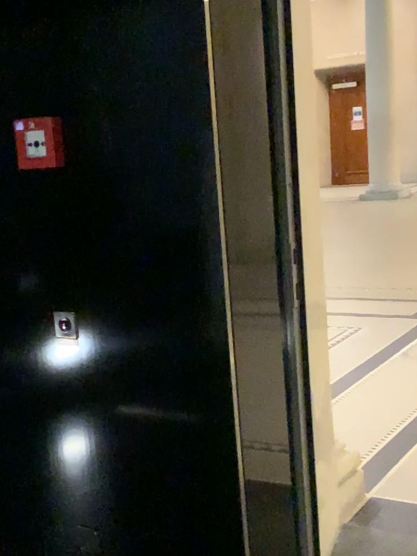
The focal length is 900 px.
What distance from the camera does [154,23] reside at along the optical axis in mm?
2162

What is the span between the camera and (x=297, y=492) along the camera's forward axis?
257cm

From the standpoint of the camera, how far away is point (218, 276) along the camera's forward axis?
7.29 ft

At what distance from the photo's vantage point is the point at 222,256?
2.23 metres

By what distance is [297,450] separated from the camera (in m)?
2.56

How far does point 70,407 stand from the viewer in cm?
254

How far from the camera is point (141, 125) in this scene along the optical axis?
7.34 feet

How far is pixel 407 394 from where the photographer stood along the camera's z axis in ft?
15.4

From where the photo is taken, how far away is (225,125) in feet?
7.37
